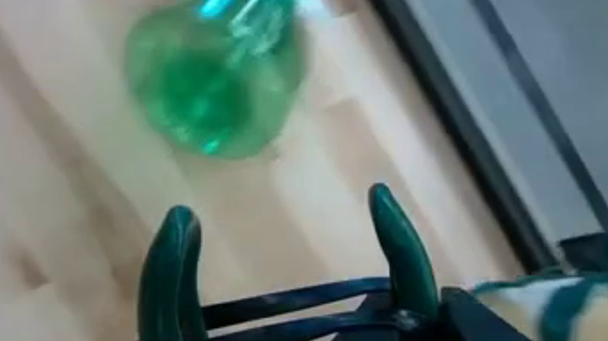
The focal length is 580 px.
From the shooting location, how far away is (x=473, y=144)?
41.6 cm

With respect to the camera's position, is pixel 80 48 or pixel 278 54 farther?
pixel 80 48

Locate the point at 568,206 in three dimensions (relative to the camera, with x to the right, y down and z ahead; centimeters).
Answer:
(79.4, 10.7, 165.8)

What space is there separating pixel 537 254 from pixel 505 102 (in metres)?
1.364

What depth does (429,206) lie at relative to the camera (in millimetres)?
399

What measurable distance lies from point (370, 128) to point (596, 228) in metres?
1.554

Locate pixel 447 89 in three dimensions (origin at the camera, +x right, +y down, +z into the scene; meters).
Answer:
(0.105, -0.059, 0.420)

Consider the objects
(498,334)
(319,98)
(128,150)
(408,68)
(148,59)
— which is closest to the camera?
(498,334)

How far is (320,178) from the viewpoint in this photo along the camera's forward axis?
37.4cm

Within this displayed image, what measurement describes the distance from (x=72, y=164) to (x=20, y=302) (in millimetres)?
75

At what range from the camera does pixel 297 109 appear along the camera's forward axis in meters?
0.382

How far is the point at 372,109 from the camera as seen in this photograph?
0.405 metres

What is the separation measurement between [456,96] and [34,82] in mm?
268

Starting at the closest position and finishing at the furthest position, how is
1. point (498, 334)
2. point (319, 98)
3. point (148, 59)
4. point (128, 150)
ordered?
point (498, 334) → point (148, 59) → point (128, 150) → point (319, 98)

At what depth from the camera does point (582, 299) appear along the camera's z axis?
236mm

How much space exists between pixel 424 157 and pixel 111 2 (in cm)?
22.0

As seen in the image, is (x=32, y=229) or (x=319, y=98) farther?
(x=319, y=98)

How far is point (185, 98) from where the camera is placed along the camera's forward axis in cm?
30.5

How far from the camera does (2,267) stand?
294mm

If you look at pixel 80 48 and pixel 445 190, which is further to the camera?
pixel 445 190

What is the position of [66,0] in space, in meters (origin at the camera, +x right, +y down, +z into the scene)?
(-0.130, -0.093, 0.347)

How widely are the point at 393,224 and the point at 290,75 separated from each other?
0.222 m

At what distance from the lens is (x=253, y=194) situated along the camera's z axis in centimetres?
35.4
